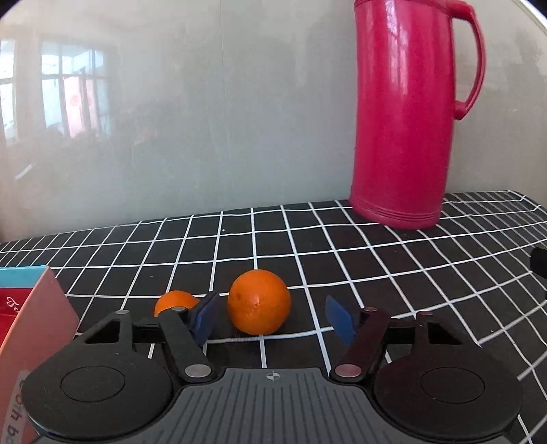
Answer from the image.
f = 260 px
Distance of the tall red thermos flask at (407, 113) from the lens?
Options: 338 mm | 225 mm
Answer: 225 mm
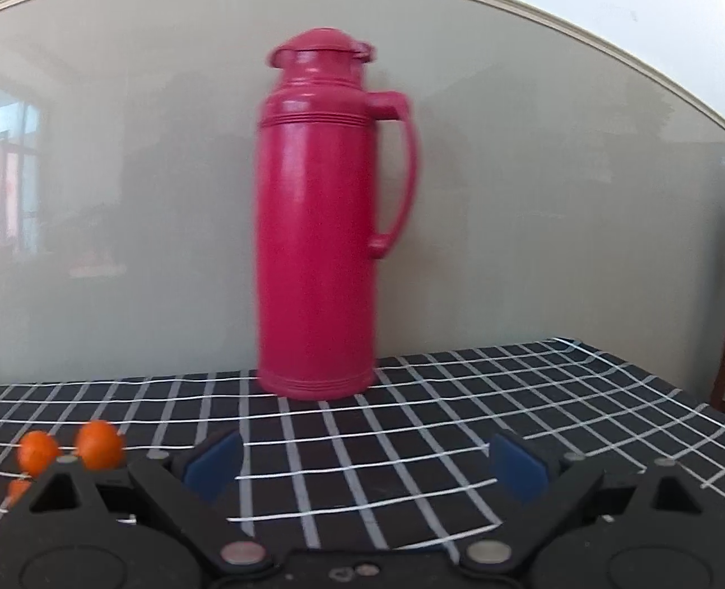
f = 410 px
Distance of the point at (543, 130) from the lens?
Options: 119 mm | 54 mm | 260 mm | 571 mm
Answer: 571 mm
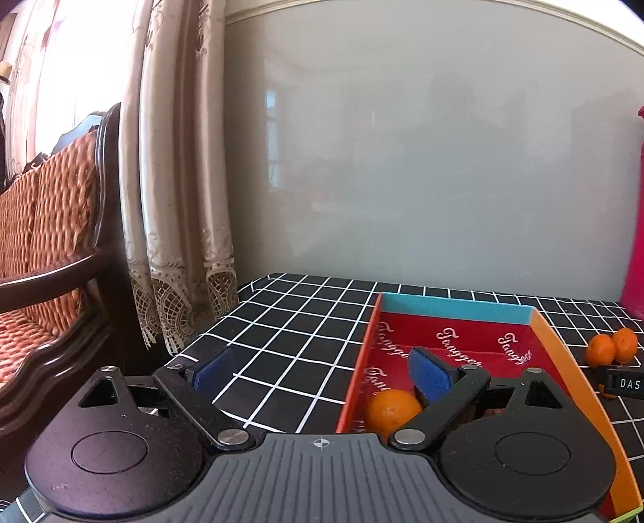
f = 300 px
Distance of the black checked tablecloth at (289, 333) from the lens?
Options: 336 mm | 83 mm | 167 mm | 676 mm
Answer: 336 mm
